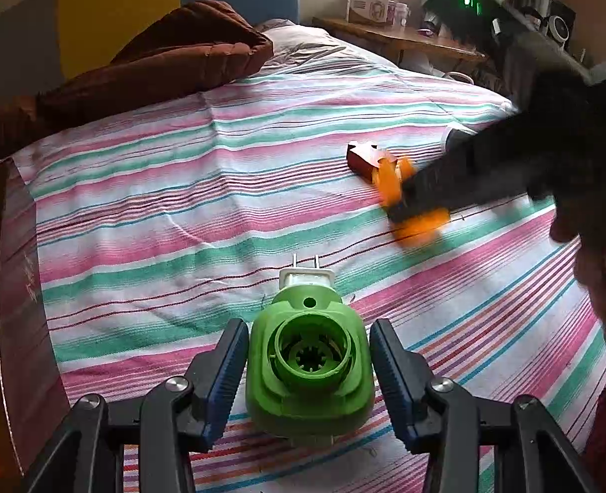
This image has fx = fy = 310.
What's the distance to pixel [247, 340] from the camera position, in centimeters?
11.4
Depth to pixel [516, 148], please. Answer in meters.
0.075
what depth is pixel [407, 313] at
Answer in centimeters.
16.2
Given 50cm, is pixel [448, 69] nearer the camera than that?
Nope
